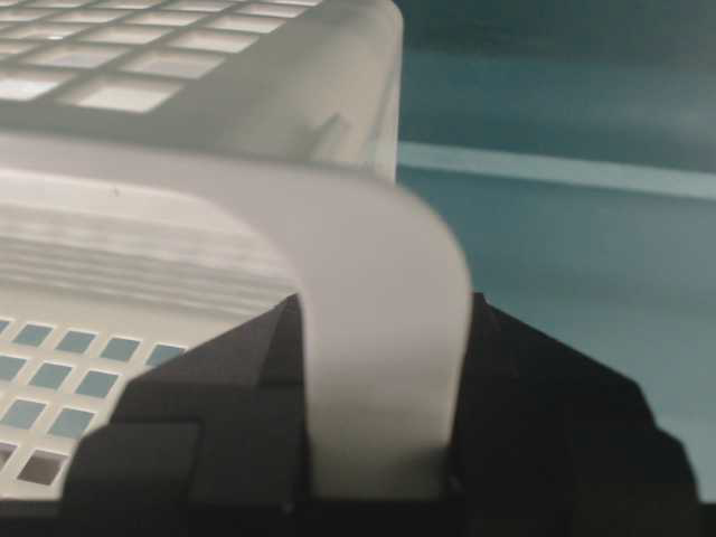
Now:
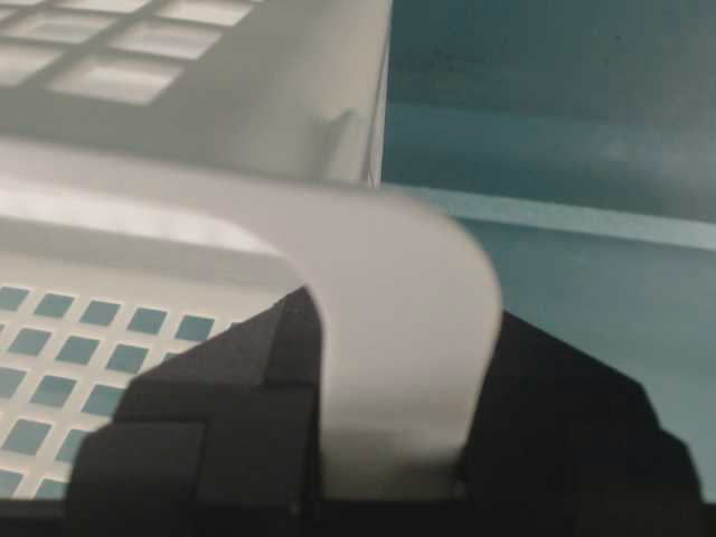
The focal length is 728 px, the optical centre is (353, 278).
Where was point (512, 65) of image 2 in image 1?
[542, 28]
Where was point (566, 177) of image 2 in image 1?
[595, 134]
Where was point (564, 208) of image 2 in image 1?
[594, 164]
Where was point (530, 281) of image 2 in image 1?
[563, 236]
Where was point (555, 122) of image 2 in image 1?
[584, 82]
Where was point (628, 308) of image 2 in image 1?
[658, 260]
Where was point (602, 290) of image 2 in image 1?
[632, 243]
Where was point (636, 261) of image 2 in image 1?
[664, 214]
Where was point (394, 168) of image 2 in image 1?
[431, 129]
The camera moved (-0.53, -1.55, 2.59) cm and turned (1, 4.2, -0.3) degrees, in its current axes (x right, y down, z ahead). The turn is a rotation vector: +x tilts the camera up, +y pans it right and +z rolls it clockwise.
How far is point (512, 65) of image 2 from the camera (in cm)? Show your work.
Match in image 1: (542, 28)
Lens distortion: small
With the camera's turn undone = (542, 28) rotated by (-1, -4.2, 0.3) degrees = (486, 47)
Parallax in x = 486 - 512 = -26 px
Pixels from centre = 486 - 353 = 133 px
Depth = (focal length · move right - pixels from centre · move ahead) / parallax = (728 · (-0.53) - 133 · 2.59) / (-26) = (-385.84 - 344.47) / (-26) = -730.31 / (-26) = 28.1 cm
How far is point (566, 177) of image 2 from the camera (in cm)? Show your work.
Match in image 1: (595, 134)
Lens distortion: small
With the camera's turn undone = (595, 134) rotated by (-1, -4.2, 0.3) degrees = (537, 151)
Parallax in x = 537 - 566 = -29 px
Pixels from centre = 537 - 353 = 184 px
Depth = (focal length · move right - pixels from centre · move ahead) / parallax = (728 · (-0.53) - 184 · 2.59) / (-29) = (-385.84 - 476.56) / (-29) = -862.4 / (-29) = 29.7 cm
